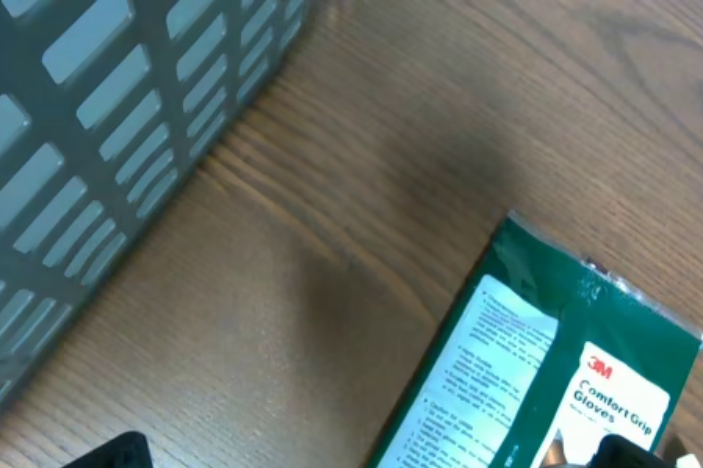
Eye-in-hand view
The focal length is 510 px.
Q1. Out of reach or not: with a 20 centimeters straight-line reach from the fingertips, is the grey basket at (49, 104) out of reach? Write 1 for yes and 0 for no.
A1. 0

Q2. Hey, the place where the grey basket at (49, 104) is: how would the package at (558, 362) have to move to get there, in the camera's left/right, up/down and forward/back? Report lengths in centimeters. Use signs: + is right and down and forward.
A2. -17.9, -8.5, -16.4

